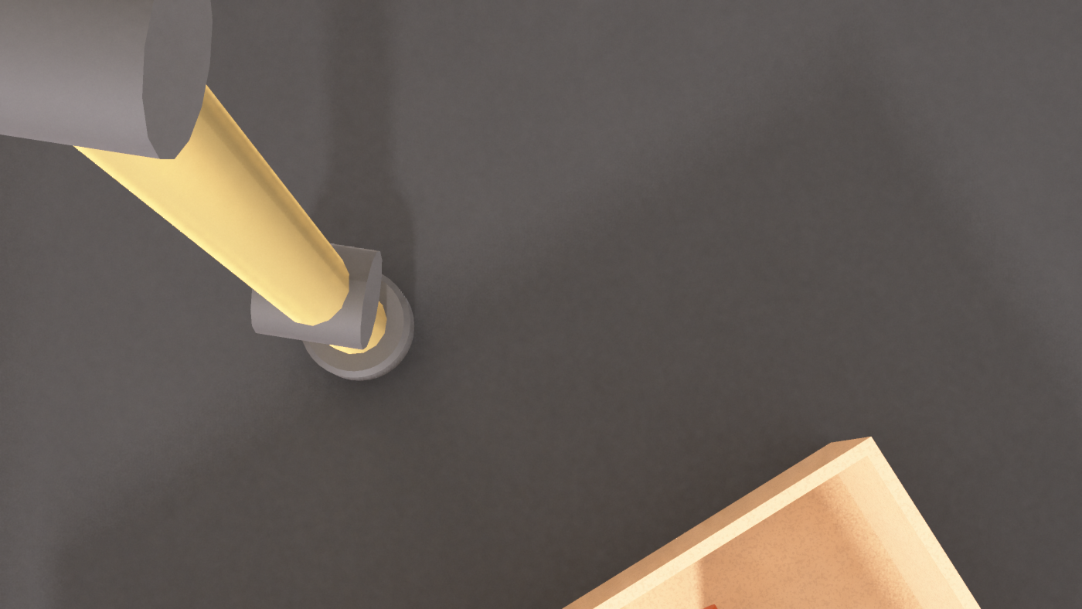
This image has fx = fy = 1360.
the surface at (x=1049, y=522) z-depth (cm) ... 93.0
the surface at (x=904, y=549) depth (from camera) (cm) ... 86.7
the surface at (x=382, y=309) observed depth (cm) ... 90.3
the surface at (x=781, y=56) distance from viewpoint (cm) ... 97.5
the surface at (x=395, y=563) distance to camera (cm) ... 93.0
